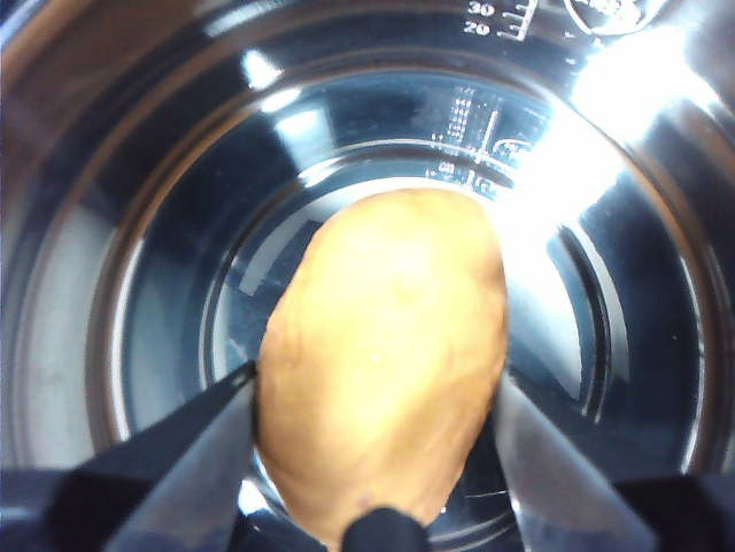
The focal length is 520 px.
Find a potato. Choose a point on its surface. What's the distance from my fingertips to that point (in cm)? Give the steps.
Where the fingertips would meet: pixel (376, 374), depth ≈ 13.4 cm
Potato: pixel (386, 338), depth ≈ 11.0 cm
Ahead = object depth - fingertip depth = 11.0 - 13.4 = -2.4 cm
Right of the fingertips ≈ 0.2 cm
Down from the fingertips ≈ -1.2 cm
Straight-line distance = √(ahead² + right² + down²) = √((-2.4)² + 0.2² + (-1.2)²) = 2.7 cm
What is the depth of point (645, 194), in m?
0.144
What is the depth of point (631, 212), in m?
0.149
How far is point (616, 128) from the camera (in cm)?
14.0
